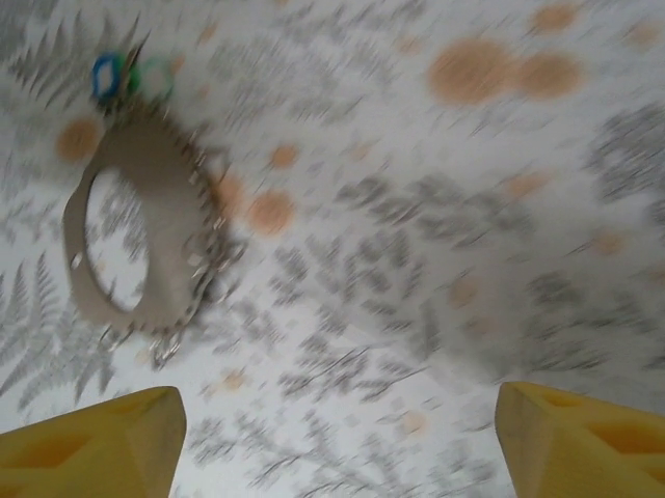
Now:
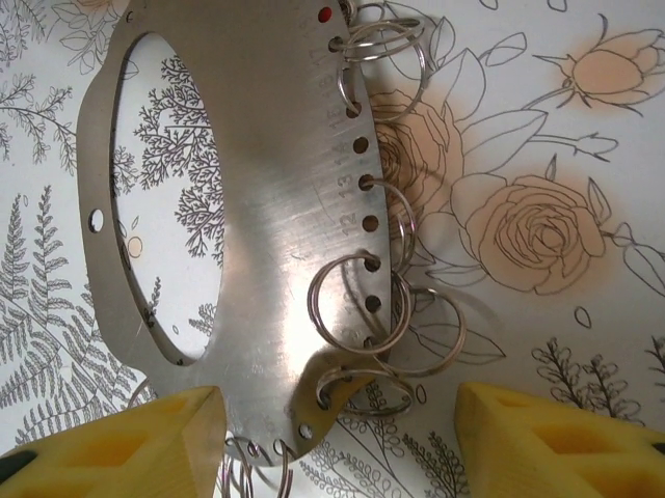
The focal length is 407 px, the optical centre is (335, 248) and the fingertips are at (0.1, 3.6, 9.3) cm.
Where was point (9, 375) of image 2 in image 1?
[12, 368]
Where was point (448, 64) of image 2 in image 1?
[233, 161]
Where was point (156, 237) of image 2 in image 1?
[111, 259]
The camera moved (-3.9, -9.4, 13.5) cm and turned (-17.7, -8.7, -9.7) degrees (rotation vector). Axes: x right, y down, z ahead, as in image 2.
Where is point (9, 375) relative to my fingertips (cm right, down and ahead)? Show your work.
Match in image 1: (12, 368)
Lens distortion: small
Corrected for the turn = (12, 368) rotated by (17.7, 8.7, 9.7) degrees = (104, 190)
Shift in y = 190 − 375 = -185 px
Pixels from centre = 190 − 248 = -58 px
Depth = (focal length × move down − pixels from centre × move ahead) / shift = (407 × (-9.4) − (-58) × 13.5) / (-185) = (-3825.8 − (-783)) / (-185) = -3042.8 / (-185) = 16.4 cm
Right of the camera ≈ -13.3 cm
Down from the camera ≈ 5.2 cm
From the fingertips = (right, down, depth) − fingertips = (-13.3, 5.2, 16.4) − (0.1, 3.6, 9.3) = (-13.4, 1.6, 7.1) cm
Would closing now pinch that exact spot? no
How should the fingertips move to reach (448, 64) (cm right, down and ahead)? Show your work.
Match in image 1: (233, 161)
Lens distortion: small
Corrected for the turn = (233, 161) rotated by (17.7, 8.7, 9.7) degrees = (317, 7)
Shift in x = 317 − 448 = -131 px
Pixels from centre = 317 − 335 = -18 px
Depth = (focal length × move right − pixels from centre × move ahead) / shift = (407 × (-3.9) − (-18) × 13.5) / (-131) = (-1587.3 − (-243)) / (-131) = -1344.3 / (-131) = 10.3 cm
Right of the camera = (x − centre x) × depth / focal length = (448 − 335) × 10.3 / 407 = 2.9 cm
Down from the camera = (y − centre y) × depth / focal length = (64 − 248) × 10.3 / 407 = -4.7 cm
From the fingertips = (right, down, depth) − fingertips = (2.9, -4.7, 10.3) − (0.1, 3.6, 9.3) = (2.8, -8.3, 1.0) cm
Would closing now pinch that exact spot? no
